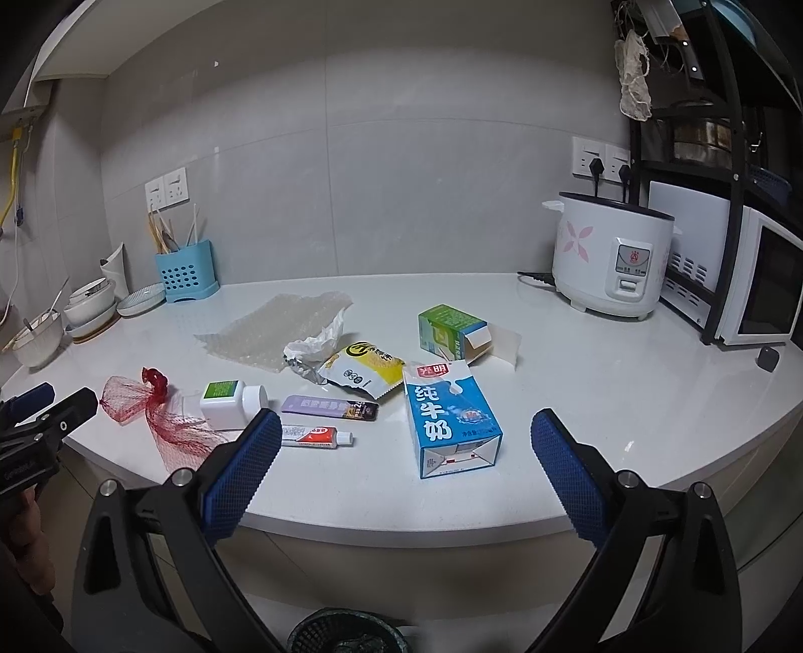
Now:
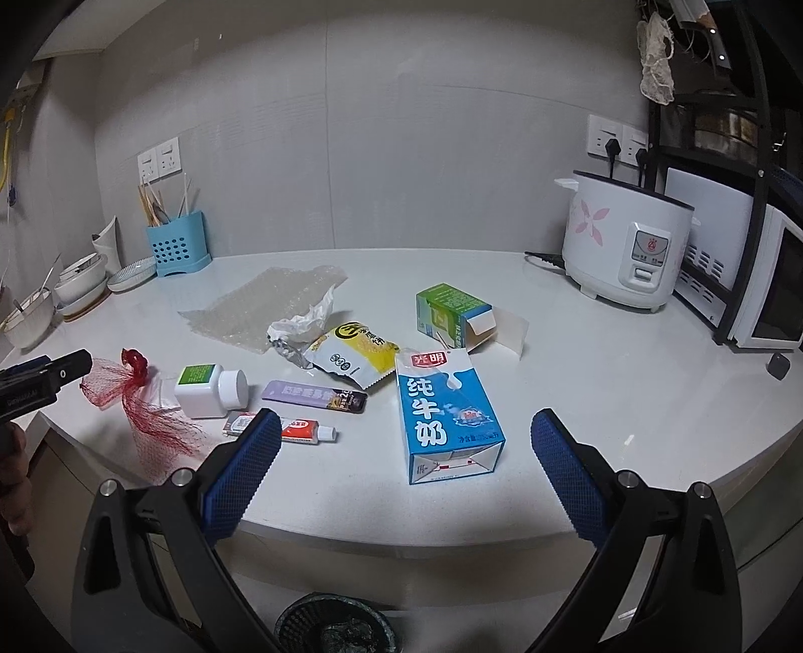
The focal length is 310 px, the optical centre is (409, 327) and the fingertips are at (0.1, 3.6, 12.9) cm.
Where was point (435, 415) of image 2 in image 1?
[440, 415]
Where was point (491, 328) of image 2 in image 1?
[487, 342]
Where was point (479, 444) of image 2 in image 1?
[480, 438]
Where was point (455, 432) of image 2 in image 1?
[459, 428]
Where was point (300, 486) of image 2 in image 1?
[321, 485]
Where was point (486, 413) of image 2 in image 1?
[484, 412]
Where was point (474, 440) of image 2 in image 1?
[475, 434]
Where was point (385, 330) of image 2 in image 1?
[392, 348]
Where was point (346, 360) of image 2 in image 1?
[358, 374]
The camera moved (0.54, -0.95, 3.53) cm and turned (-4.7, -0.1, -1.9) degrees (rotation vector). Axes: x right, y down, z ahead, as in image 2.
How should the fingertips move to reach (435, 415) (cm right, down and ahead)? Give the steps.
In image 1: (440, 415)
Lens distortion: small
With the camera's turn undone = (440, 415) rotated by (4.7, 0.1, 1.9) degrees = (437, 389)
Disparity in y = 389 - 415 = -26 px
Pixels from centre = 389 - 327 = 62 px
Depth = (focal length * move down - pixels from centre * move ahead) / disparity = (310 * (-0.95) - 62 * 3.53) / (-26) = (-294.5 - 218.86) / (-26) = -513.36 / (-26) = 19.7 cm
Right of the camera ~ 1.7 cm
Down from the camera ~ 5.8 cm
From the fingertips = (right, down, depth) - fingertips = (1.7, 5.8, 19.7) - (0.1, 3.6, 12.9) = (1.6, 2.2, 6.8) cm
Between the fingers? no
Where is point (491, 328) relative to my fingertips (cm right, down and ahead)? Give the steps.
In image 1: (487, 342)
Lens distortion: small
With the camera's turn undone = (487, 342) rotated by (4.7, 0.1, 1.9) degrees = (487, 319)
Disparity in y = 319 - 328 = -9 px, too small to triangulate
Estimated depth ~ 32.0 cm
Right of the camera ~ 8.7 cm
Down from the camera ~ 0.1 cm
From the fingertips = (right, down, depth) - fingertips = (8.7, 0.1, 32.0) - (0.1, 3.6, 12.9) = (8.6, -3.5, 19.1) cm
Between the fingers? no
